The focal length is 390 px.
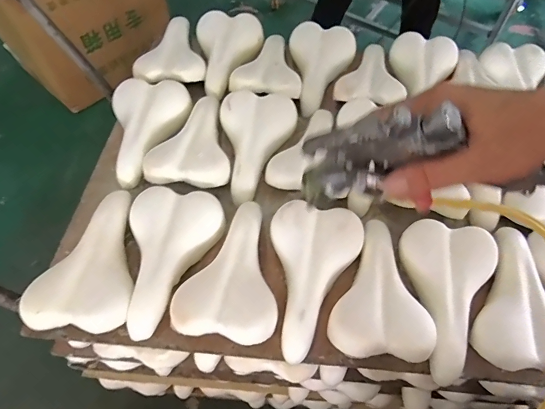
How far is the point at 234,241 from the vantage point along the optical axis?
0.672 meters

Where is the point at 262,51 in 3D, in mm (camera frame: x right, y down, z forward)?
(-23, -359, 924)

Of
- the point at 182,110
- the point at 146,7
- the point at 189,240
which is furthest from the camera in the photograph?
the point at 146,7

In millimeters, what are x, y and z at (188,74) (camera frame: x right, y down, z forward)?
(-184, -286, 876)

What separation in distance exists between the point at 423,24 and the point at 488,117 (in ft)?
4.257

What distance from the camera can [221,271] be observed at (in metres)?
0.624

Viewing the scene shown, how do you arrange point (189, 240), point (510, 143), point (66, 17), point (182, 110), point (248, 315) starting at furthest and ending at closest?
point (66, 17)
point (182, 110)
point (189, 240)
point (248, 315)
point (510, 143)

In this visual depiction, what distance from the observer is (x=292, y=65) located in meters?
0.980

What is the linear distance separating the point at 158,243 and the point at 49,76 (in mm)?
1239

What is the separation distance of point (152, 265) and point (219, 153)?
0.255 meters

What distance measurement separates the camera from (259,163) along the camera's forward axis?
760 millimetres

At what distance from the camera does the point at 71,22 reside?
148.1 centimetres

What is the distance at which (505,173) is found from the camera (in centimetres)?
22.2

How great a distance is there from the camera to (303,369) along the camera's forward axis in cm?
63.6

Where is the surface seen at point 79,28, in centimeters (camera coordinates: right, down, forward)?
(-71.6, -65.4, 151.4)

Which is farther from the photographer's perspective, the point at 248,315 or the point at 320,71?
the point at 320,71

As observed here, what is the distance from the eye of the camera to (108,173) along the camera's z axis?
0.803m

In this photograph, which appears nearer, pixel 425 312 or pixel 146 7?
pixel 425 312

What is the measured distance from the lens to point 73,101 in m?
1.674

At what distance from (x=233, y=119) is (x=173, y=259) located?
308mm

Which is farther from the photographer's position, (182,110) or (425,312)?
(182,110)

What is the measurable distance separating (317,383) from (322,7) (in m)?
1.361

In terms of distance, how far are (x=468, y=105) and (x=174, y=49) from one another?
0.803 meters
